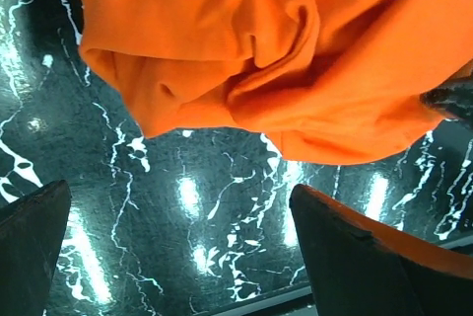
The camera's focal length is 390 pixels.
At which pixel can you see the orange shirt, and how far away, in inches? If something is missing from the image, reply n/a. Answer: 244,46, 6 inches
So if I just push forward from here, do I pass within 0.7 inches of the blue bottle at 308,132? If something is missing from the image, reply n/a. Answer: n/a
